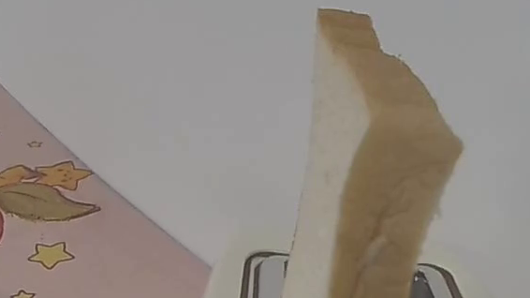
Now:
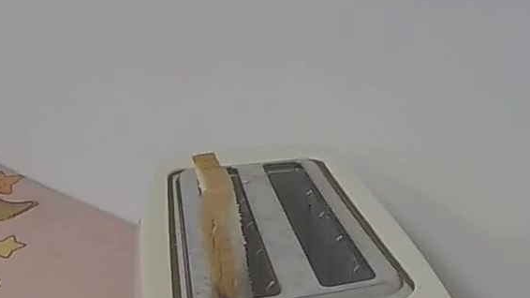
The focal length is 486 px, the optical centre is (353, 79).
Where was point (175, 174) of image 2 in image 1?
[258, 256]
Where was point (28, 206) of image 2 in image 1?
[89, 210]
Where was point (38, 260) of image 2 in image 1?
[83, 281]
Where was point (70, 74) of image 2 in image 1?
[159, 77]
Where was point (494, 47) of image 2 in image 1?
out of view
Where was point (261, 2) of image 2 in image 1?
[402, 39]
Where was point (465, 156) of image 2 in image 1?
out of view
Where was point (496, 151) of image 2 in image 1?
out of view
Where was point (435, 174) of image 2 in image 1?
out of view
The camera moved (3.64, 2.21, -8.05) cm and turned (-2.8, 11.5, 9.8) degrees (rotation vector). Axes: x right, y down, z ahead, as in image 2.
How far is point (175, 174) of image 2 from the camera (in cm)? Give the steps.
Same point in image 1: (258, 256)
Lens distortion: too large to triangulate
Depth by eye ≈ 28.5 cm
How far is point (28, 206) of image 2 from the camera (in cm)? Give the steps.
Same point in image 1: (89, 210)
Lens distortion: too large to triangulate
Depth by eye ≈ 48.9 cm
